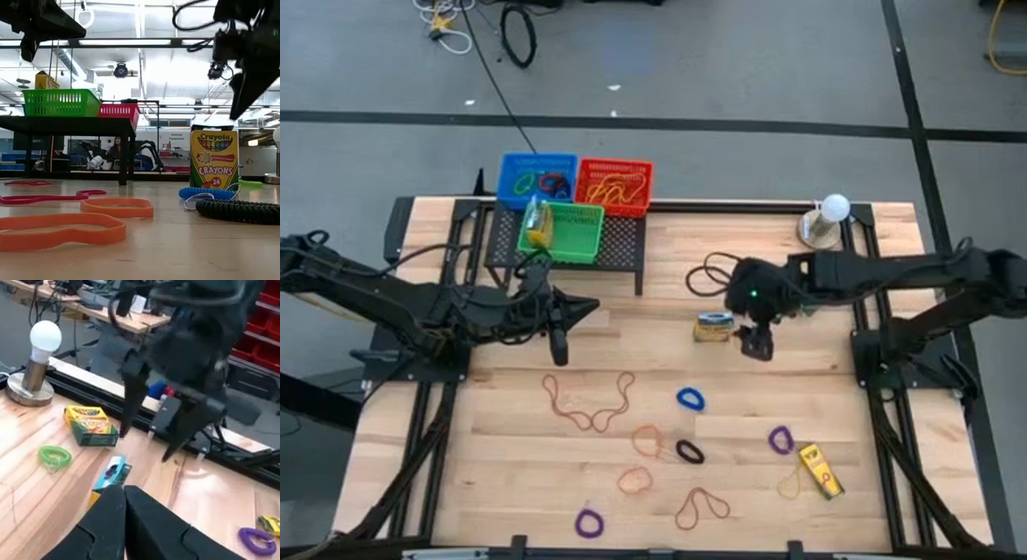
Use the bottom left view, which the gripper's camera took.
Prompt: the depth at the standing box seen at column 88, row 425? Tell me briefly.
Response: Roughly 23.4 inches from the viewpoint.

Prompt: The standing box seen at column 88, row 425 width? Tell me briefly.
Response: Best guess: 3.2 inches.

